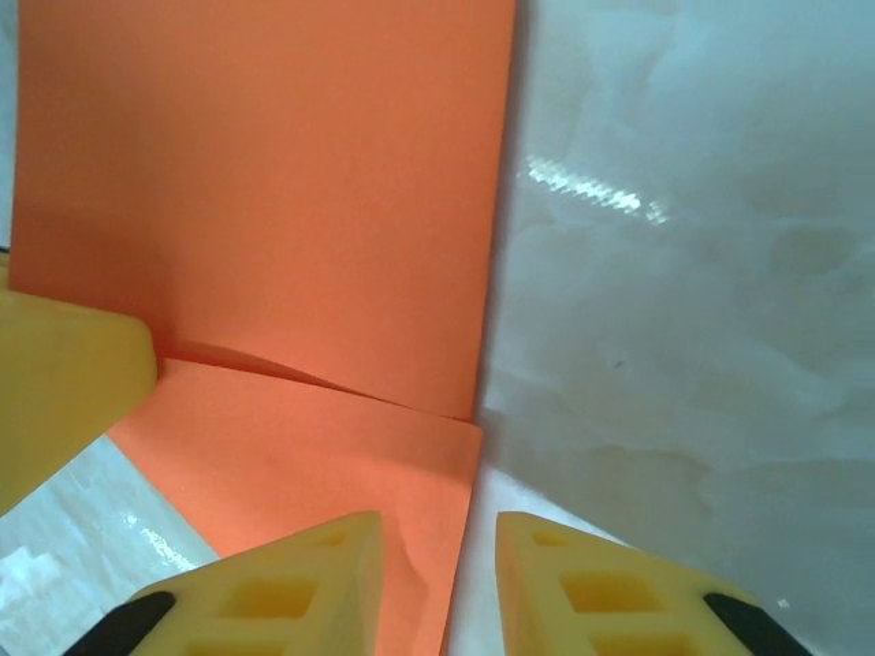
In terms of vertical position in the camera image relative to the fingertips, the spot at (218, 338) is further up.
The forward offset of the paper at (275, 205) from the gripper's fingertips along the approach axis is 44 mm.
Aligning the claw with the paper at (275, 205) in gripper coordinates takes 35 mm left and 48 mm up.
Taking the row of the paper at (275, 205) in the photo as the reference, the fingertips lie below it.
